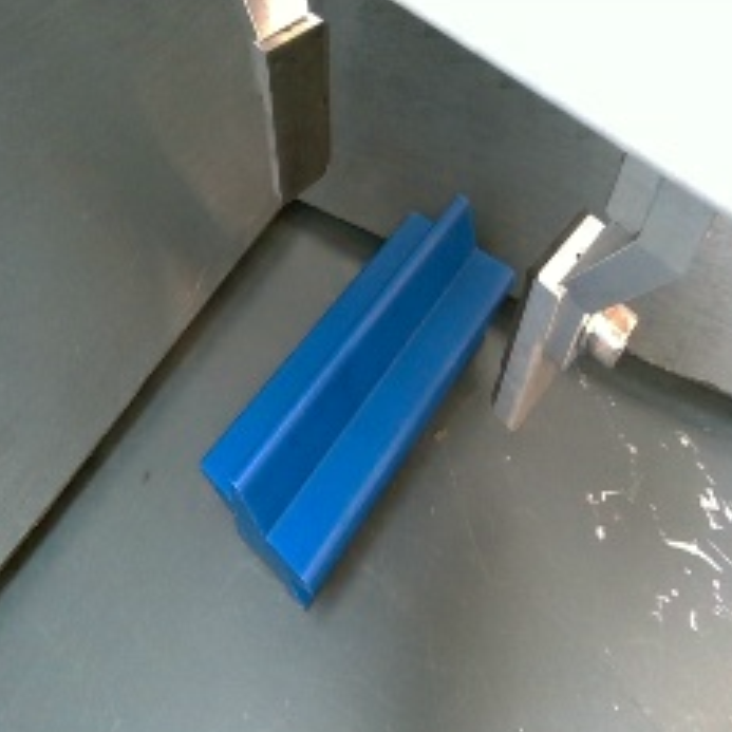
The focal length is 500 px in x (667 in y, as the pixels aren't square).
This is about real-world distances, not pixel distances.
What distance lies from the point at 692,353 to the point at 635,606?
0.07 metres

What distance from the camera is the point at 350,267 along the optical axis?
8.26 inches

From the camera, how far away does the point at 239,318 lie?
200mm

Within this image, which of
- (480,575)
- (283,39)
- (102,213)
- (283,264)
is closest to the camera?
(283,39)

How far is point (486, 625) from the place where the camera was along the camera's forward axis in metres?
0.14

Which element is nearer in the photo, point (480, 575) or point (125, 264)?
point (480, 575)

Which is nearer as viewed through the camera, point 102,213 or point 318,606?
point 318,606

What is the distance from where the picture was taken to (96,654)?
0.14 meters

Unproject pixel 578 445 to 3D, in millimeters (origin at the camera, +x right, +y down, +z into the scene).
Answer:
(70, 20, 163)

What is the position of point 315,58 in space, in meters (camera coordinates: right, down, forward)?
(-0.013, -0.061, 0.131)

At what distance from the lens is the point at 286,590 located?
0.476 feet

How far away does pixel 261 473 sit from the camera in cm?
12.0

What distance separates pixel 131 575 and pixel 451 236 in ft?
0.42

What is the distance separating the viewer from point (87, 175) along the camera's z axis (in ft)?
0.55

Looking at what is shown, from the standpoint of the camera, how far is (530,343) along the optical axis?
0.12 meters

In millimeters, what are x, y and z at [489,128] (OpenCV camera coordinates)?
(46, -66, 184)

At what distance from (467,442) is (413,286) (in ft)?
0.15

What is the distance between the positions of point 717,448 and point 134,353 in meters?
0.20

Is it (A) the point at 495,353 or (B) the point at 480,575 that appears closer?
(B) the point at 480,575

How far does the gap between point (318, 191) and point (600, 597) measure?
0.515ft

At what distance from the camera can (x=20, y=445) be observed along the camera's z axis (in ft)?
0.49

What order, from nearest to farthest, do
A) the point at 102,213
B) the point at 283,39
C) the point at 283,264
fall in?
the point at 283,39
the point at 102,213
the point at 283,264

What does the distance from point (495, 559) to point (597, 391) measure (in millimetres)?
61
